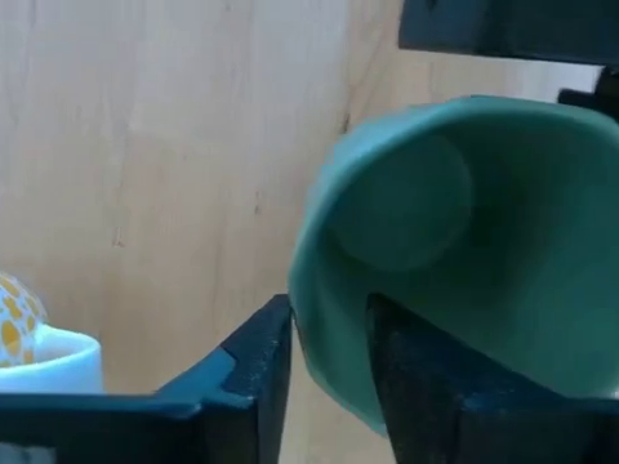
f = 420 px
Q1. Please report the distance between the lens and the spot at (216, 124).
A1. 0.190 m

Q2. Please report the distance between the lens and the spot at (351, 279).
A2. 0.144 m

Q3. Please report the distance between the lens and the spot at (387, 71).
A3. 0.210 m

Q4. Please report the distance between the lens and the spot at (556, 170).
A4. 0.111 m

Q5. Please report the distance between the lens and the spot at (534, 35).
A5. 0.074 m

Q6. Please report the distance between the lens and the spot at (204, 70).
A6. 0.191 m

